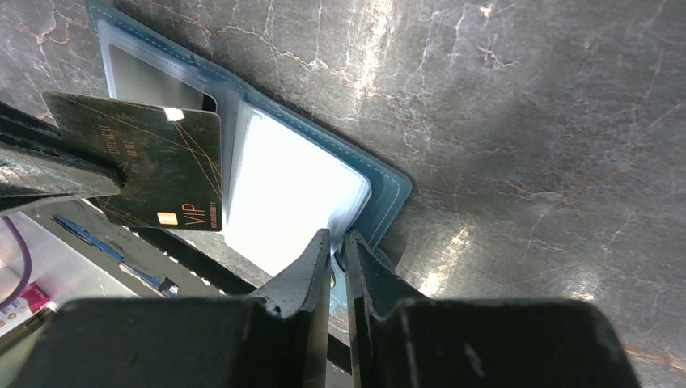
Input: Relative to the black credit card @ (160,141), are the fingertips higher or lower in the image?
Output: Lower
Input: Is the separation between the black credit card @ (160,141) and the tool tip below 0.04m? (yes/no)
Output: No
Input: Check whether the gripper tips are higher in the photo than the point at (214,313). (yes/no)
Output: Yes
